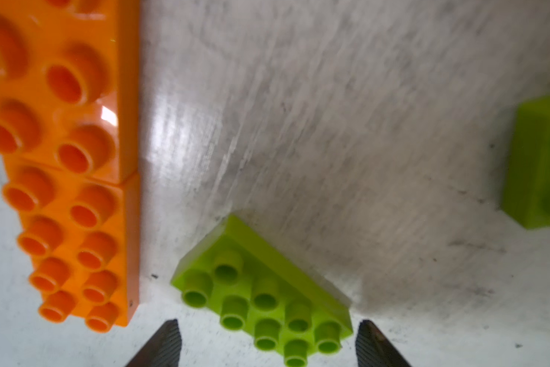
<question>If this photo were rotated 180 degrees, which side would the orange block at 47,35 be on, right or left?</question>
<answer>Right.</answer>
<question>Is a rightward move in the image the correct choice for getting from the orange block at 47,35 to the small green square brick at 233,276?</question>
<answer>Yes.</answer>
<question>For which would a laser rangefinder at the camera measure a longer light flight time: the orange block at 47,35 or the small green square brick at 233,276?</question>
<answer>The small green square brick.</answer>
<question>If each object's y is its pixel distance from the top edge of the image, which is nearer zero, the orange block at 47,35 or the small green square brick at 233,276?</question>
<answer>The orange block.</answer>
